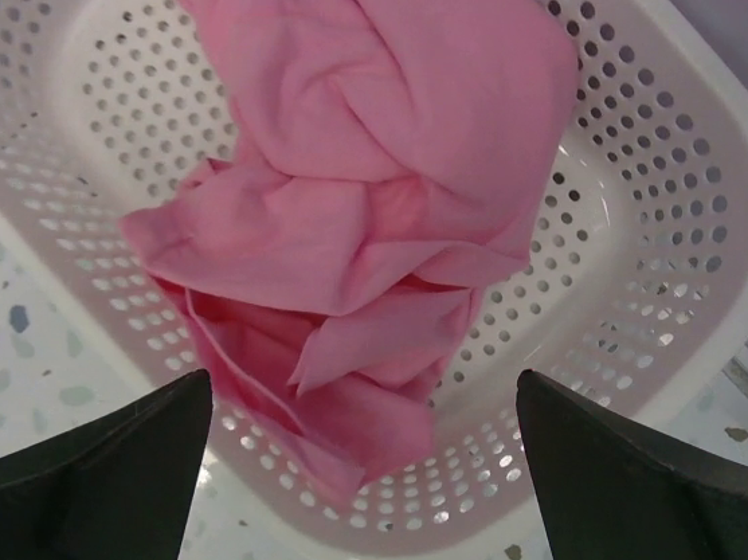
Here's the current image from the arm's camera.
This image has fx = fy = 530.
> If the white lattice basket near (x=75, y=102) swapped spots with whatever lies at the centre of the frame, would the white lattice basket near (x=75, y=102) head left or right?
Right.
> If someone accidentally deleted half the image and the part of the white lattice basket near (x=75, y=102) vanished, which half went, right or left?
Left.
